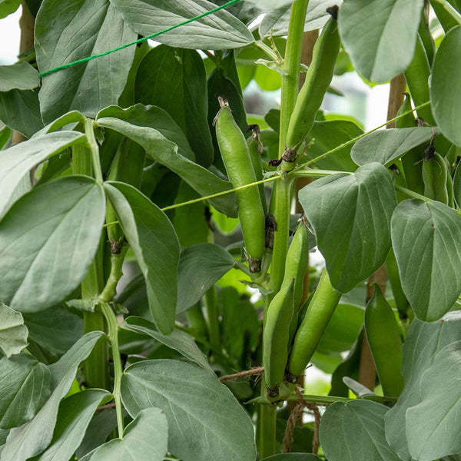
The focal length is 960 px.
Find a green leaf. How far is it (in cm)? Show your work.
Position in the image: (150, 250)
Endpoints: (124, 184), (172, 329)
Apparent size = √((172 − 124)² + (329 − 184)²) = 153 px
Actual size ≈ 7.9 cm
Depth = focal length × actual size / apparent size = 960 × 7.9 / 153 = 49.6 cm
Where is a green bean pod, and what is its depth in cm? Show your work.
Position in the image: (239, 179)
Endpoints: (222, 97), (259, 271)
Apparent size = √((259 − 222)² + (271 − 97)²) = 178 px
Actual size ≈ 10.6 cm
Depth = focal length × actual size / apparent size = 960 × 10.6 / 178 = 57.2 cm
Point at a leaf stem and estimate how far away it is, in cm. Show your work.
Position in the image: (116, 362)
Endpoints: (107, 303), (122, 437)
Apparent size = √((122 − 107)² + (437 − 303)²) = 135 px
Actual size ≈ 8.0 cm
Depth = focal length × actual size / apparent size = 960 × 8.0 / 135 = 56.9 cm
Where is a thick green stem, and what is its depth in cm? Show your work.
Position in the image: (93, 290)
Endpoints: (81, 147), (100, 387)
Apparent size = √((100 − 81)² + (387 − 147)²) = 241 px
Actual size ≈ 15.4 cm
Depth = focal length × actual size / apparent size = 960 × 15.4 / 241 = 61.3 cm
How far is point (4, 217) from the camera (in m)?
0.47
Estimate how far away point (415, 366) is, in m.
0.57
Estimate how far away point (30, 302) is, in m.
0.45
